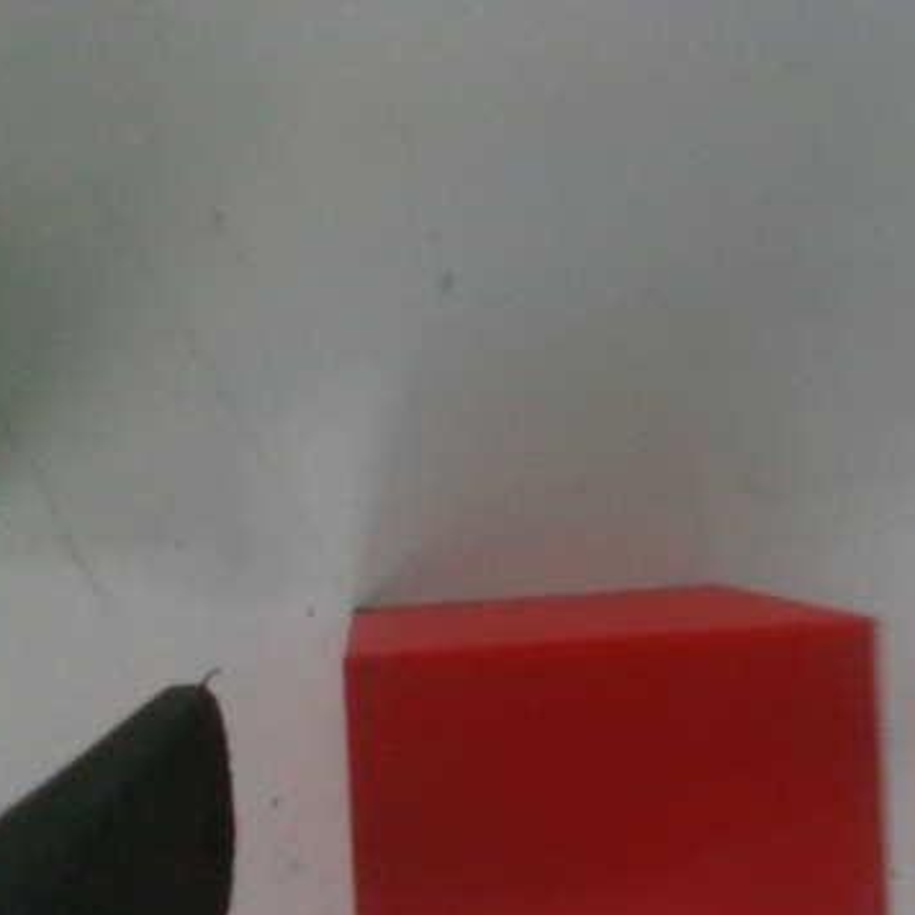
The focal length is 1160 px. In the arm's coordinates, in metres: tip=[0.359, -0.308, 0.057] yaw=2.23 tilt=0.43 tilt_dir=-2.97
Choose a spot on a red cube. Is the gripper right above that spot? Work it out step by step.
Red cube: pixel (610, 759)
Where the gripper would land: (582, 766)
Error right in the picture ≈ 0.001 m
Error up in the picture ≈ 0.003 m
Picture right, in the arm's axes = (cos(yaw), sin(yaw)) = (cos(2.23), sin(2.23)) = (-0.612, 0.790)
Picture up, in the arm's axes = (-sin(yaw), cos(yaw)) = (-0.790, -0.612)
Move = error right · picture right + error up · picture up = 0.001 · (-0.612, 0.790) + 0.003 · (-0.790, -0.612) = (-0.003, -0.001) m
Goal = tip + move = (0.359, -0.308) + (-0.003, -0.001) = (0.356, -0.309) m
Distance to move = √((-0.003)² + (-0.001)²) = 0.003 m
Lined up (within 0.02 m)? 0.003 < 0.02, so yes
